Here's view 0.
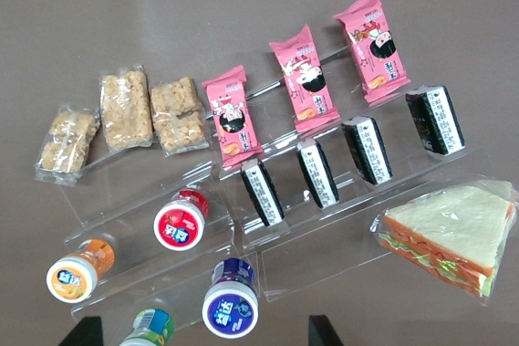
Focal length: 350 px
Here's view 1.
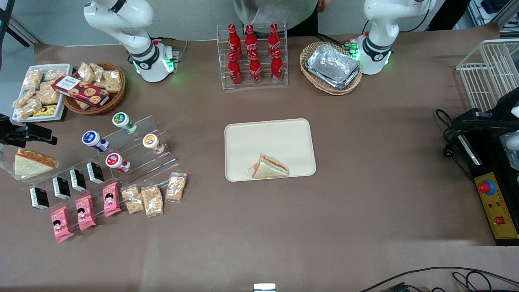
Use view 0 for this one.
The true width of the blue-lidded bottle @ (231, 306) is 52 millimetres.
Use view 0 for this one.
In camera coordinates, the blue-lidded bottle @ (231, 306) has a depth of 340 millimetres.
